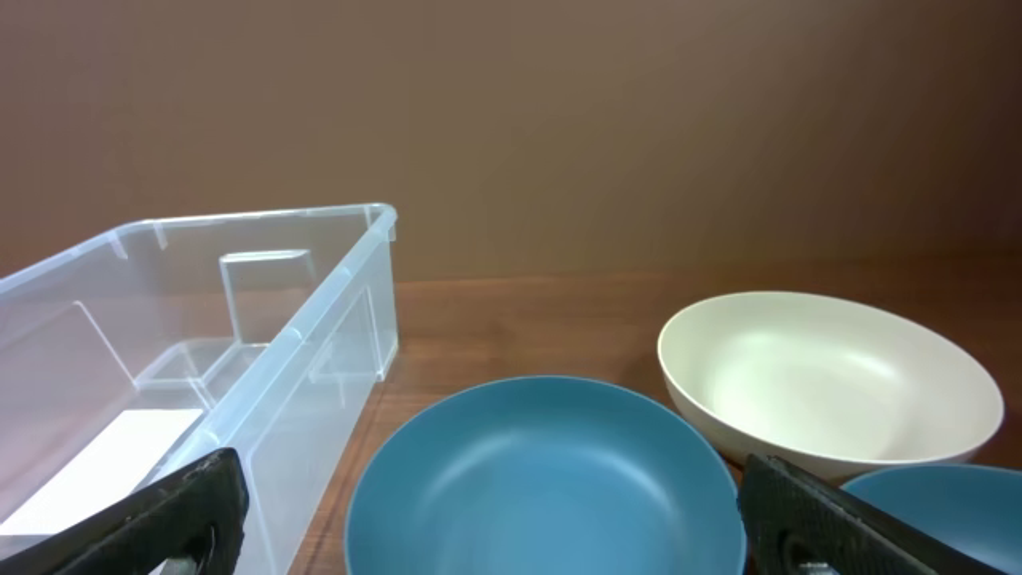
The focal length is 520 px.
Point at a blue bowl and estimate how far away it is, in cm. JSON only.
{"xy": [545, 478], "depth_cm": 33.7}
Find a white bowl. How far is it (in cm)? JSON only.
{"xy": [818, 382], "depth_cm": 40.4}
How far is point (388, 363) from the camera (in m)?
0.468
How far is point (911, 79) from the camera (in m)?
0.517
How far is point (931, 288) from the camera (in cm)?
52.4
